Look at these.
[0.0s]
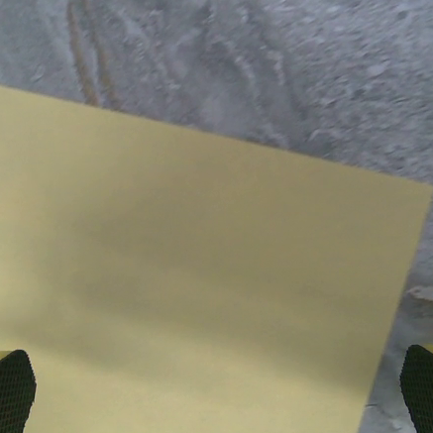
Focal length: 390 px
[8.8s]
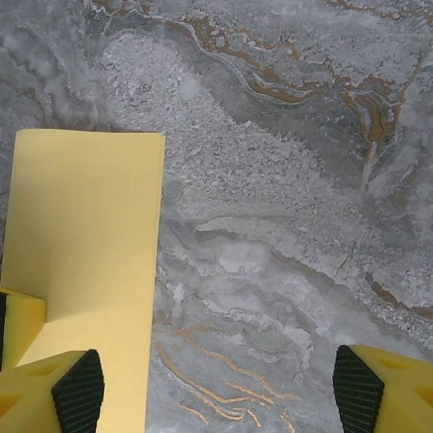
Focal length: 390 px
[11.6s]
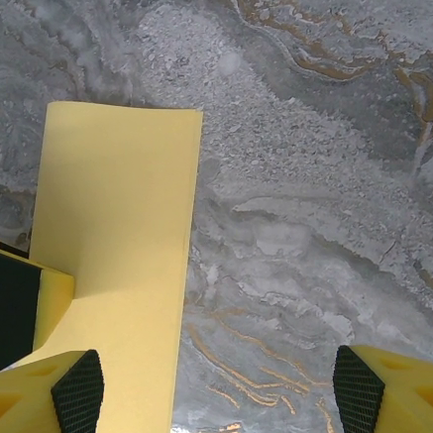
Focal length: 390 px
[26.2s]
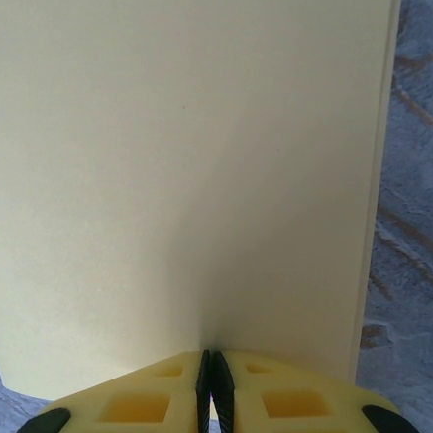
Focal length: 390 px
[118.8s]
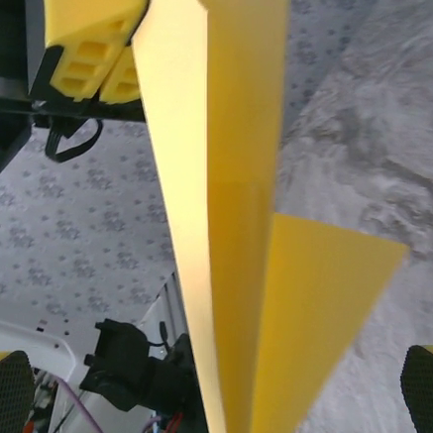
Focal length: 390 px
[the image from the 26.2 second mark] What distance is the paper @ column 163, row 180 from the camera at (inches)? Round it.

About 3 inches

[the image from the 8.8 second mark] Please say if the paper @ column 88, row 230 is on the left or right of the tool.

Left

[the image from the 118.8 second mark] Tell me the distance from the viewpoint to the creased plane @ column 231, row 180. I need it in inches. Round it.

About 4 inches

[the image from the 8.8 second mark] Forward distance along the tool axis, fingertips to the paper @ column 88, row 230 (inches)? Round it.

About 5 inches

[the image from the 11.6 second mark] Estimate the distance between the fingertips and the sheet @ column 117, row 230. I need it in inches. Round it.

About 5 inches

